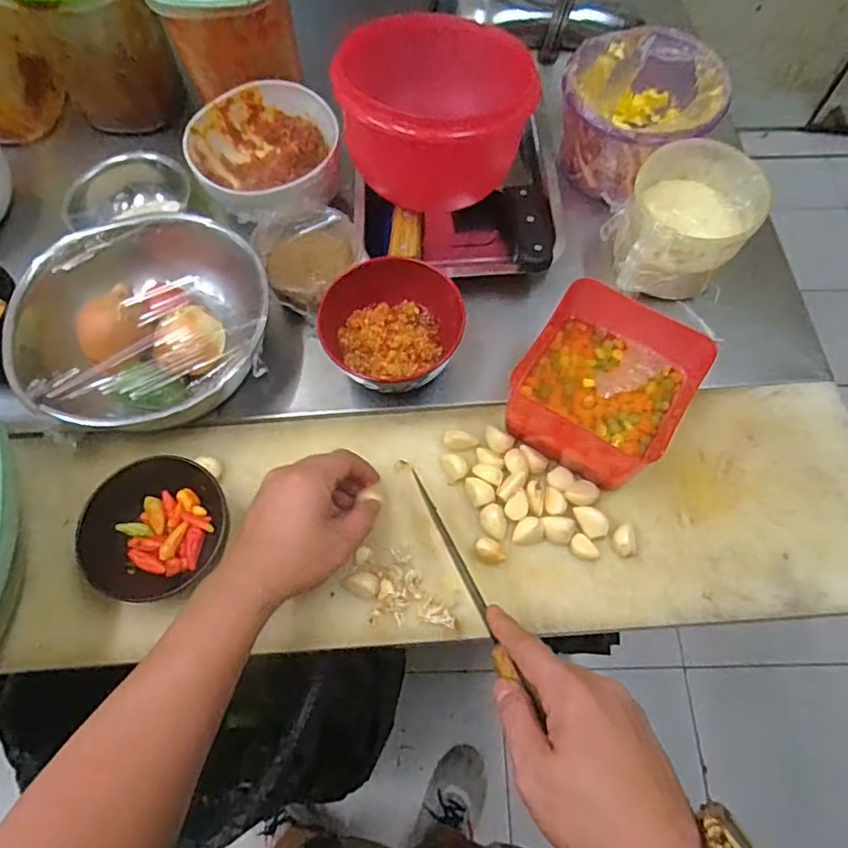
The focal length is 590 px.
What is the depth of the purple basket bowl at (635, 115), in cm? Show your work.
Edge pixels: (617, 31), (617, 205)
Physical size ≈ 18.0 cm
Size in the image = 205 - 31 = 174 px
Depth = focal length · physical size / size in the image = 590 · 18.0 / 174 = 61.0 cm
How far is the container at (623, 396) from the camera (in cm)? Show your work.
Edge pixels: (644, 304), (557, 463)
Physical size ≈ 15.2 cm
Size in the image = √((644 - 557)² + (463 - 304)²) = 181 px
Depth = focal length · physical size / size in the image = 590 · 15.2 / 181 = 49.5 cm
